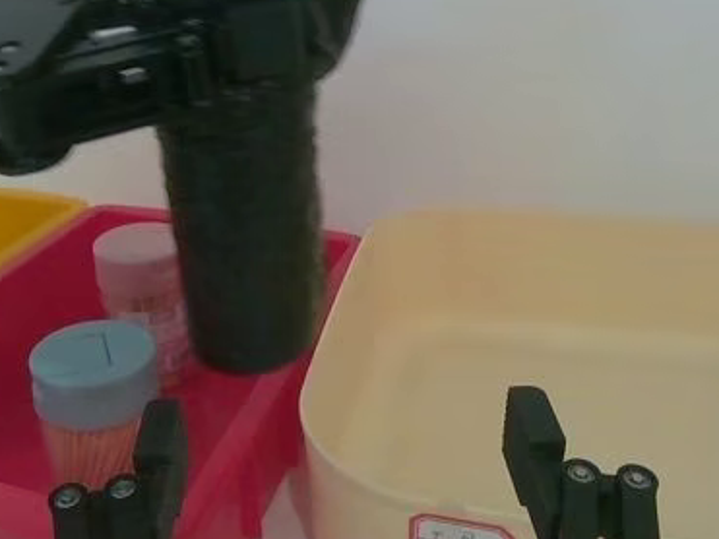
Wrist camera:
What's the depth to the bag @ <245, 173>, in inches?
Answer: 7.2 inches.
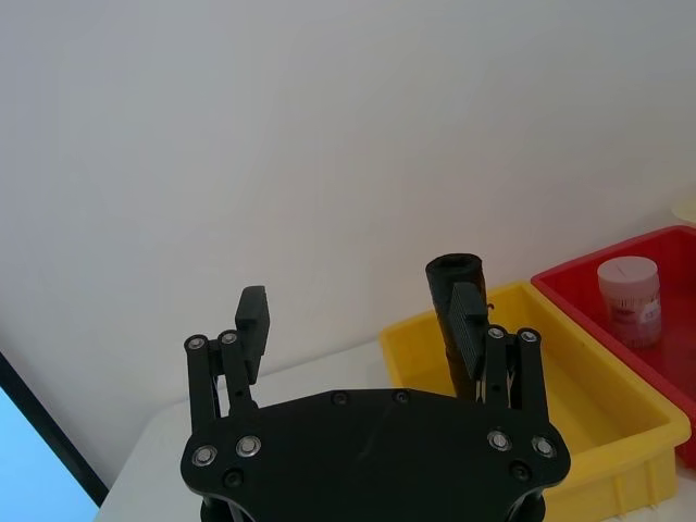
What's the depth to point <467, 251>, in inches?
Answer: 21.5 inches.
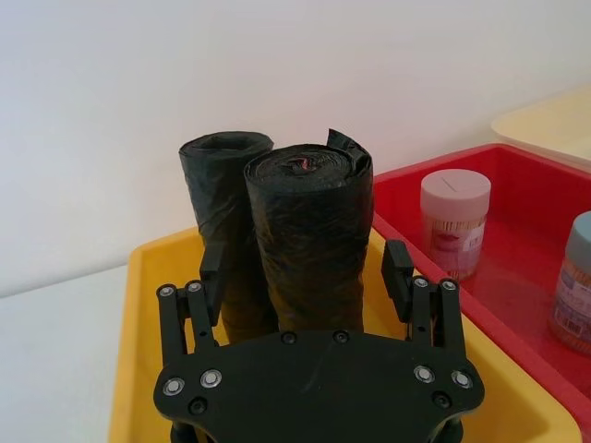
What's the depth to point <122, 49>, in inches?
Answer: 11.3 inches.
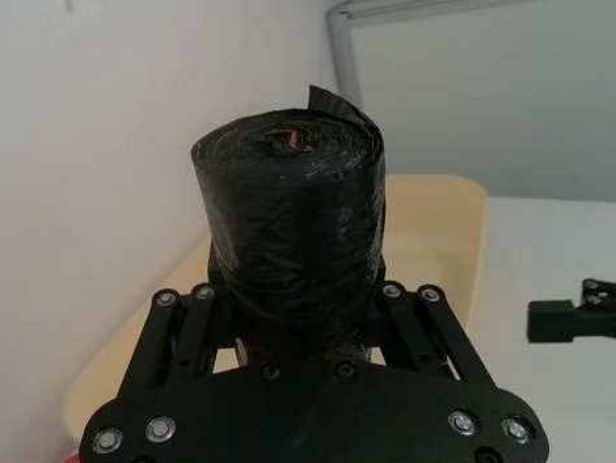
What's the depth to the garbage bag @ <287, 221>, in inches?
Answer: 5.2 inches.
